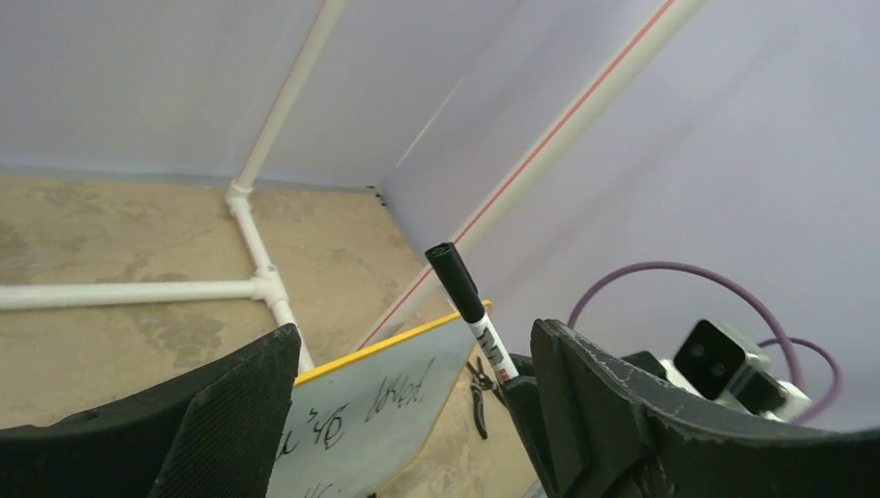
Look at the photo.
To bring the black marker cap at x=444, y=258 over to the board at x=367, y=399, does the robot need to move it down or up in the image? Down
When the black marker cap at x=444, y=258 is the comparison point, does the board at x=367, y=399 sit farther from the camera or closer to it? Farther
Gripper needs to line up with the board at x=367, y=399. Right or left? Left
